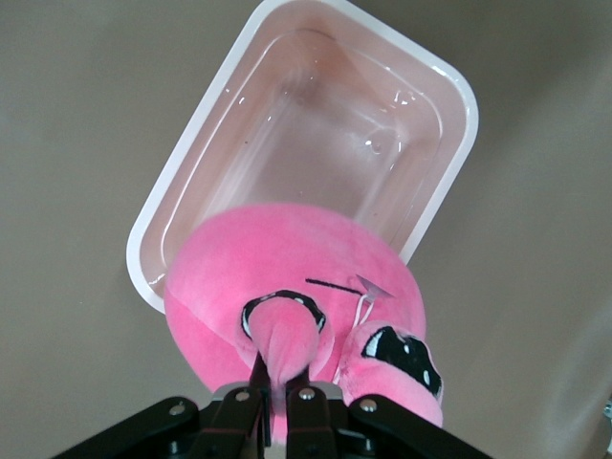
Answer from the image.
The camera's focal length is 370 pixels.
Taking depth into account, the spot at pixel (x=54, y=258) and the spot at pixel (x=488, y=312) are 0.574 metres apart.
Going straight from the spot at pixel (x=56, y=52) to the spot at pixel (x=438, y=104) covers 0.460 metres.
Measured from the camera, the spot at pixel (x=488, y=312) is 0.501 metres away.
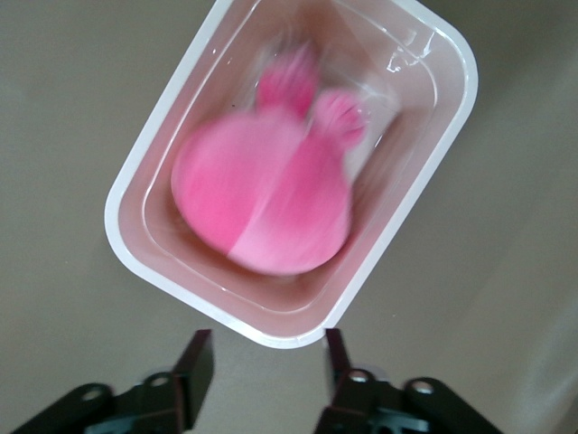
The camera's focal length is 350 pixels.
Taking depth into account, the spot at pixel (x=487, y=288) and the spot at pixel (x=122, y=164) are 0.509 metres apart.
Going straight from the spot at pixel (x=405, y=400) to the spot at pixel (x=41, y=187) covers 0.491 metres.
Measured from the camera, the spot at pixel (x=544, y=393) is 0.495 metres away.
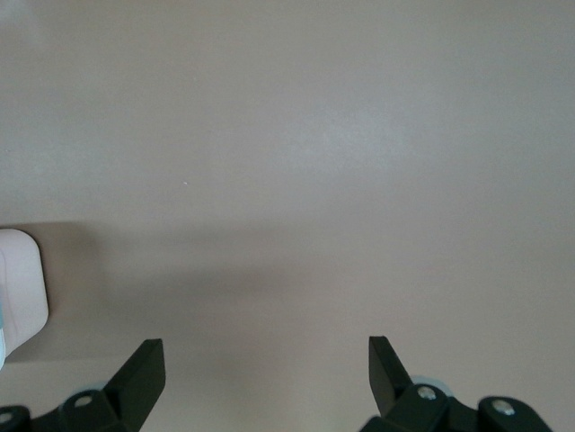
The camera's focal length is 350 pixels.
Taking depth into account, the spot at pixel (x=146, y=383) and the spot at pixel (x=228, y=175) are 0.485 metres apart.
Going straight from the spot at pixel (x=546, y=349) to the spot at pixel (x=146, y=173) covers 0.780 metres.
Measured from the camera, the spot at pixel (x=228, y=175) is 0.600 metres away.
